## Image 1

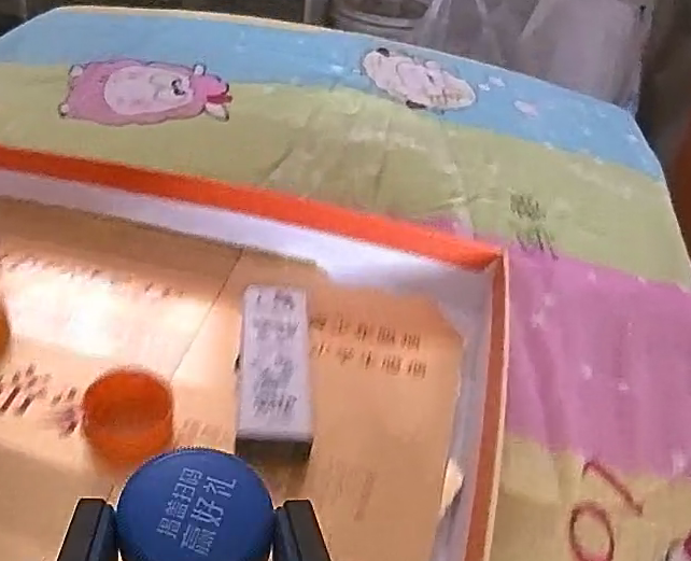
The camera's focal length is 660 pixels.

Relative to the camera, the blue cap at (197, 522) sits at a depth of 0.110 metres.
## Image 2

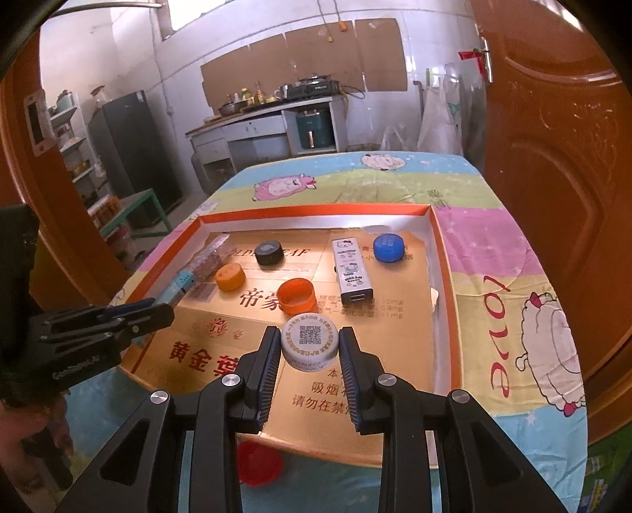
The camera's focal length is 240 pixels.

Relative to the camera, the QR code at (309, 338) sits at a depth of 0.116 metres.
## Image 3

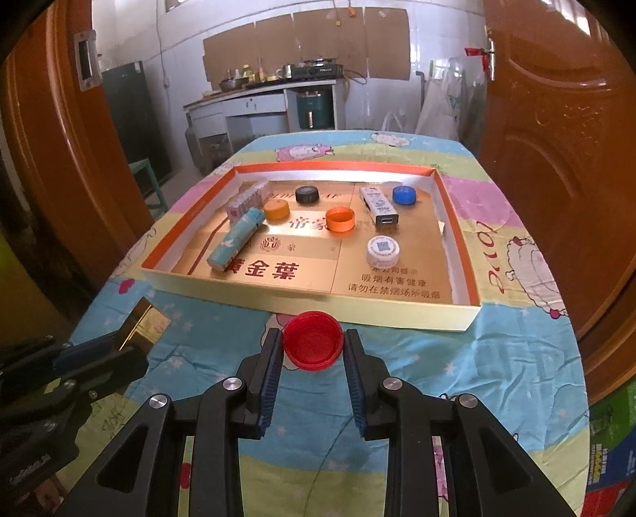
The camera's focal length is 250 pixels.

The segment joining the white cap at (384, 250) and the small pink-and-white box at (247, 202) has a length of 0.175 metres.
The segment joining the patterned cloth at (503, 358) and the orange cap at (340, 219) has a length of 0.202 metres.
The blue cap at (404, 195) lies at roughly 0.282 metres from the camera.
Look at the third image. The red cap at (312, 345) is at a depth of 0.121 metres.
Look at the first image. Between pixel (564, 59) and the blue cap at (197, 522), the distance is 1.357 metres.
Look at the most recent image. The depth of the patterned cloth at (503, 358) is 0.139 metres.
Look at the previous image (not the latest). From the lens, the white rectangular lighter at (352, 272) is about 0.194 metres away.
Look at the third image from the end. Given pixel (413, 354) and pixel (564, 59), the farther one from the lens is pixel (564, 59).
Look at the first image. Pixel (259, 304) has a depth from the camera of 0.251 metres.
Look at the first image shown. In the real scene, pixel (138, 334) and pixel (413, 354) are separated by 0.107 metres, point to point.
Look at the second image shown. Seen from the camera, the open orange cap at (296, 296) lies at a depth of 0.193 metres.
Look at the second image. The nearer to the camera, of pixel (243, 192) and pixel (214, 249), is pixel (214, 249).
